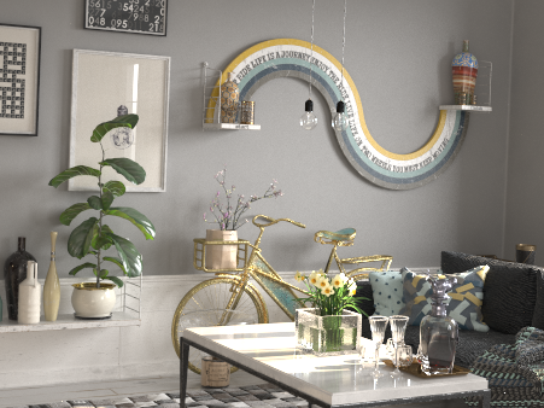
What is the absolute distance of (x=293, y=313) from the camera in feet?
21.8

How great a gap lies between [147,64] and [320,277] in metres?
2.11

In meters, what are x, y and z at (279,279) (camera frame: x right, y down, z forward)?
(0.05, 0.46, 6.57)

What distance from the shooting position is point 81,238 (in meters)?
5.95

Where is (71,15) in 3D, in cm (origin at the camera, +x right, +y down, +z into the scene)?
(-113, -107, 611)

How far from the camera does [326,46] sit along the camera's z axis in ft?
22.5

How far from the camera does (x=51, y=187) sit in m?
6.13

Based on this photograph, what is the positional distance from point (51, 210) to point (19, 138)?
442 millimetres

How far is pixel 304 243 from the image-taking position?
6.88 m

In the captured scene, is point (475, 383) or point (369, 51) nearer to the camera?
point (475, 383)

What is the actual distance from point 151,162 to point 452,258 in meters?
1.88

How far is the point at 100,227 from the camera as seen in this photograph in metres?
6.06

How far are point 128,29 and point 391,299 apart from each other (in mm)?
2188

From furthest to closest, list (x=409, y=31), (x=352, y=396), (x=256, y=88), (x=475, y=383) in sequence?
1. (x=409, y=31)
2. (x=256, y=88)
3. (x=475, y=383)
4. (x=352, y=396)

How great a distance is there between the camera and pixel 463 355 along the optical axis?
5356 mm

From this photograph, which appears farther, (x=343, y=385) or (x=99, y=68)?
(x=99, y=68)

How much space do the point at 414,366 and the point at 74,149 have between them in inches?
104

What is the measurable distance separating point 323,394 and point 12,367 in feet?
8.92

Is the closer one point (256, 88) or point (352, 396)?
point (352, 396)

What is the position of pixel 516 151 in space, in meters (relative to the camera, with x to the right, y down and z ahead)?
(1.74, -0.37, 7.47)

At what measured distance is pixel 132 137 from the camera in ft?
20.7

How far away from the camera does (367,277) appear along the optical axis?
6859mm

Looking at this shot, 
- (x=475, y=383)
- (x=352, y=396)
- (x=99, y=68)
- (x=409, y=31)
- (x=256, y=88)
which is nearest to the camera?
(x=352, y=396)
